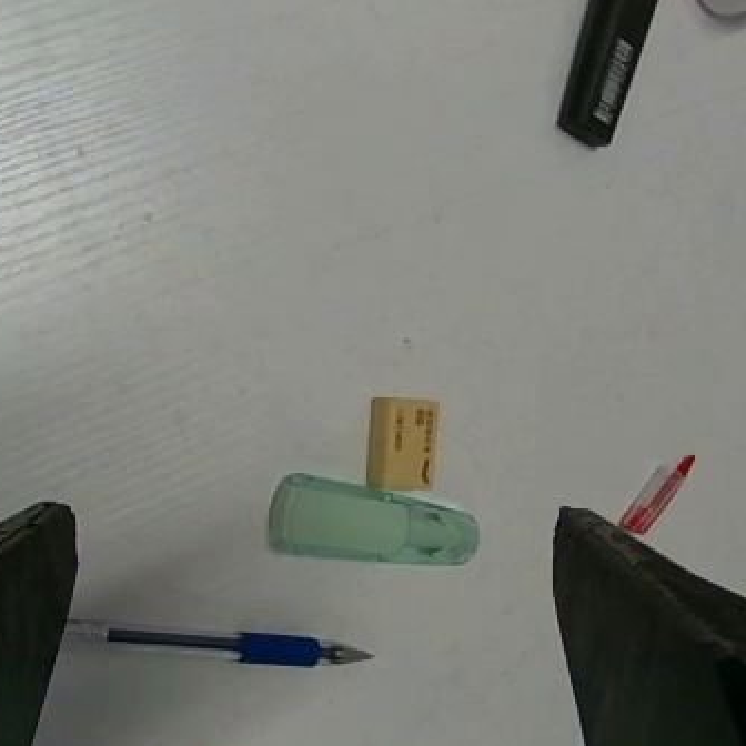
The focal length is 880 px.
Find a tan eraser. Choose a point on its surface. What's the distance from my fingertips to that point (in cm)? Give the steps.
Where the fingertips would meet: pixel (309, 526), depth ≈ 14.9 cm
Tan eraser: pixel (405, 420), depth ≈ 30.9 cm
Forward = object depth - fingertip depth = 30.9 - 14.9 = 16.0 cm
Right of the fingertips ≈ 2.8 cm
Down from the fingertips ≈ -1.9 cm
Straight-line distance = √(forward² + right² + down²) = √(16.0² + 2.8² + (-1.9)²) = 16.4 cm
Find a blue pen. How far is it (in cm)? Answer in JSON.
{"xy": [251, 647], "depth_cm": 29.6}
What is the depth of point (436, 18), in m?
0.313
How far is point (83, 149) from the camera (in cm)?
25.9
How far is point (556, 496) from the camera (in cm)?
36.4
